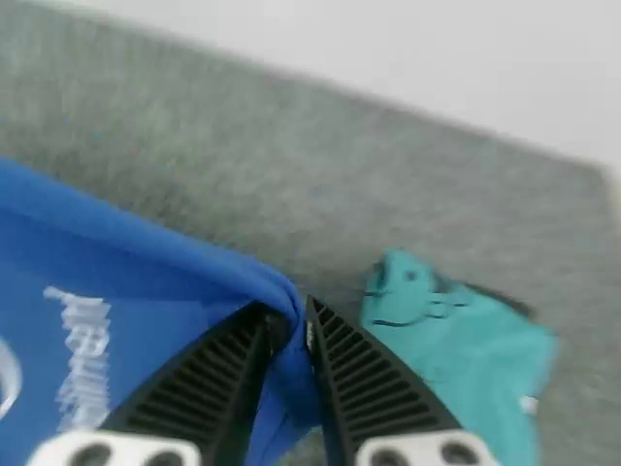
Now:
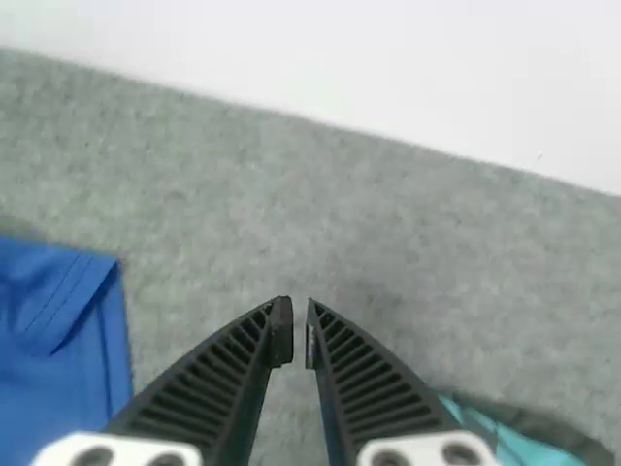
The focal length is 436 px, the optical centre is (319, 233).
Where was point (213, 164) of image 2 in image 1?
[261, 112]
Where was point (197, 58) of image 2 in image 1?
[250, 37]
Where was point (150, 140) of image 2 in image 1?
[217, 93]
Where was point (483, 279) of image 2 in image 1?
[456, 204]
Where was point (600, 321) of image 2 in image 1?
[544, 240]
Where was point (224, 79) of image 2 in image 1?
[268, 53]
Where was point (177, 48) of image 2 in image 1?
[236, 28]
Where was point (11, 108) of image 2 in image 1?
[122, 66]
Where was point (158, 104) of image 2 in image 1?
[221, 69]
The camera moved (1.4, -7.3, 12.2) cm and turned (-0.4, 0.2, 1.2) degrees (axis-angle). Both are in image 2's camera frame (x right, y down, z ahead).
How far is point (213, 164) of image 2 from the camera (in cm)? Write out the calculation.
In image 1: (261, 112)
Lens distortion: small
Corrected for the turn = (261, 112) rotated by (0.4, -0.2, -1.2) degrees = (257, 110)
Parallax in y = 110 - 164 = -54 px
Pixels from centre = 110 - 233 = -123 px
Depth = (focal length * move down - pixels from centre * move ahead) / parallax = (436 * (-7.3) - (-123) * 12.2) / (-54) = (-3182.8 - (-1500.6)) / (-54) = -1682.2 / (-54) = 31.2 cm
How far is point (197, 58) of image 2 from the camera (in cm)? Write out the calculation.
In image 1: (250, 37)
Lens distortion: small
Corrected for the turn = (250, 37) rotated by (0.4, -0.2, -1.2) degrees = (244, 35)
Parallax in x = 244 - 197 = 47 px
Pixels from centre = 244 - 319 = -75 px
Depth = (focal length * move right - pixels from centre * move ahead) / parallax = (436 * 1.4 - (-75) * 12.2) / 47 = (610.4 - (-915)) / 47 = 1525.4 / 47 = 32.5 cm
